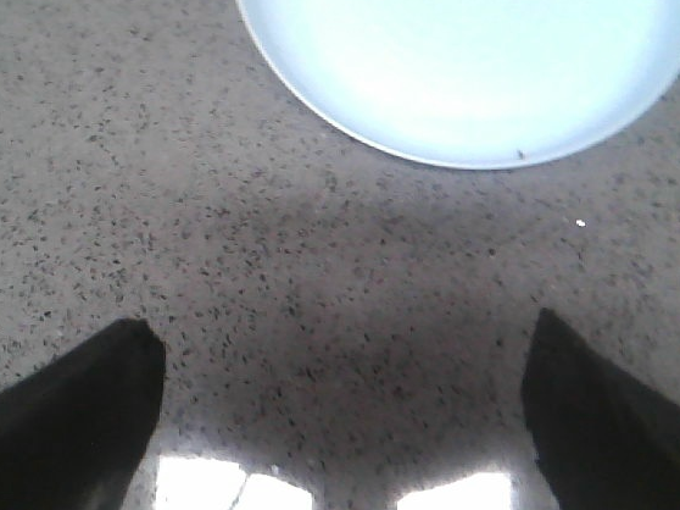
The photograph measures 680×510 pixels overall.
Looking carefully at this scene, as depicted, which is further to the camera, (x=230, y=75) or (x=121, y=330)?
(x=230, y=75)

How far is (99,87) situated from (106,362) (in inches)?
7.34

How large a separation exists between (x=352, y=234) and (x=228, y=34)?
10.2 cm

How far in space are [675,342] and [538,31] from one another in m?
0.132

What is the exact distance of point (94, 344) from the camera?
9.5 cm

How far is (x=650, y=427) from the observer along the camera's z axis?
76mm

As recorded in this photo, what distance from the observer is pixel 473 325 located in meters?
0.220

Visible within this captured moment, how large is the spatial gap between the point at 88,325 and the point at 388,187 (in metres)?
0.124

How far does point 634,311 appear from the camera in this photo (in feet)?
0.720

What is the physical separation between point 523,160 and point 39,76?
0.197 metres

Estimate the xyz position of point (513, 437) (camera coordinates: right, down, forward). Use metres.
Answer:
(0.061, 0.063, 0.212)

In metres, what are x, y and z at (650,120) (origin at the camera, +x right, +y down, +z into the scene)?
(0.123, -0.054, 0.236)

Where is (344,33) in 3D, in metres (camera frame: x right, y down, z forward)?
(0.002, -0.092, 0.246)

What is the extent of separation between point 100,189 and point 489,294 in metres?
0.155

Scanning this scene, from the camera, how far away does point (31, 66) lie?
24.8cm

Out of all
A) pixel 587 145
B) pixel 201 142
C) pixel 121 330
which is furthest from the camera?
pixel 201 142

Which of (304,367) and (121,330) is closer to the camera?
(121,330)

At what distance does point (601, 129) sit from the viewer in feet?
0.721

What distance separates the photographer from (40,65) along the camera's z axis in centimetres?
24.8

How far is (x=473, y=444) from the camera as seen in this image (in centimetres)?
21.1

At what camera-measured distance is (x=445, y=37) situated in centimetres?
24.5

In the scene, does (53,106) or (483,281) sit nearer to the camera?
(483,281)

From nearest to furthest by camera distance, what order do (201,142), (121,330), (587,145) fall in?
(121,330) → (587,145) → (201,142)
